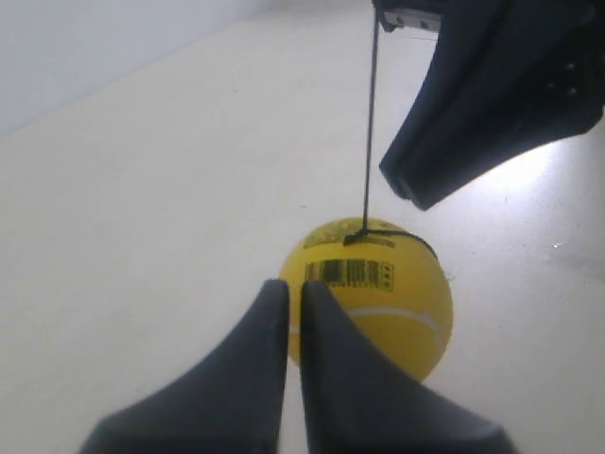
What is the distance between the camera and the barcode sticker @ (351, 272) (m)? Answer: It's about 0.129 meters away.
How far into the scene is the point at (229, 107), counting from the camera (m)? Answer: It's 0.556 meters away.
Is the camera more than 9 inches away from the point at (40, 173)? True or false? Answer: true
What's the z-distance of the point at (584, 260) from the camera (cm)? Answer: Close to 31.4 centimeters.
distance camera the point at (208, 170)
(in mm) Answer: Roughly 438 millimeters from the viewpoint.
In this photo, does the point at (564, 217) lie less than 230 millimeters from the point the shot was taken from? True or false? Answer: false
